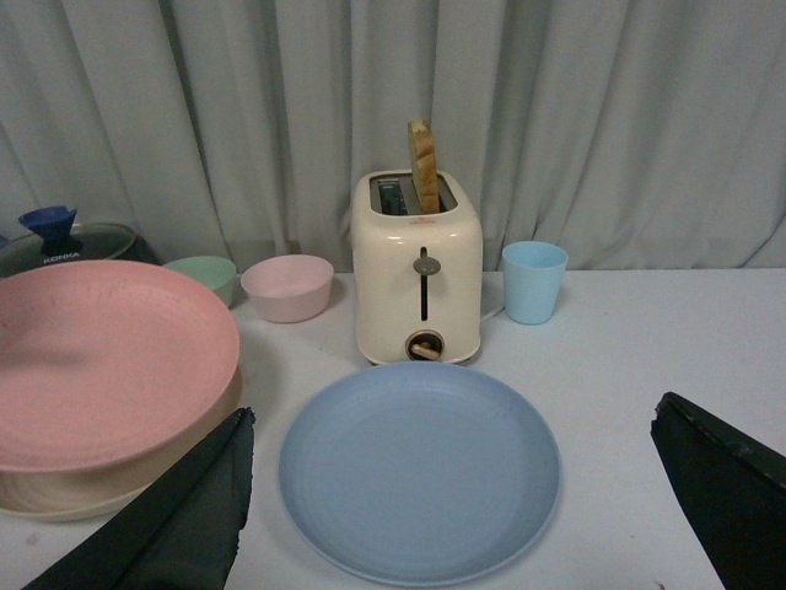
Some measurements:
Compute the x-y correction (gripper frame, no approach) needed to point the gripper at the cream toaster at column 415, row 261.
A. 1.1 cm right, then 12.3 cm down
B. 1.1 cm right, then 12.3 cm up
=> A
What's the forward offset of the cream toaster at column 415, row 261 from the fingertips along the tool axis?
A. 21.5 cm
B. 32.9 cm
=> B
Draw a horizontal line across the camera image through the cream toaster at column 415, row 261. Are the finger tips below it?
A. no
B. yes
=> B
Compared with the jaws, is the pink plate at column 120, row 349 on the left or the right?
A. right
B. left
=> B
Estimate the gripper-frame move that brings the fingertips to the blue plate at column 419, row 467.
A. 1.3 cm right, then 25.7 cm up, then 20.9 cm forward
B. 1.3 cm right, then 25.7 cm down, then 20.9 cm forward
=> B
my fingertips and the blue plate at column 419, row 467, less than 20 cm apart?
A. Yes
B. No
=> B
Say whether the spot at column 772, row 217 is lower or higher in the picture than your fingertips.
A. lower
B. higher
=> B
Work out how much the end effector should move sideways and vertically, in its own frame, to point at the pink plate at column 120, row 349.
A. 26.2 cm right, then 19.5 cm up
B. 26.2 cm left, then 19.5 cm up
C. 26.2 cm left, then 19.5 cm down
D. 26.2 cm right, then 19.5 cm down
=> C
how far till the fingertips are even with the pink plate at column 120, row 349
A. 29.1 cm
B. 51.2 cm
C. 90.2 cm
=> A
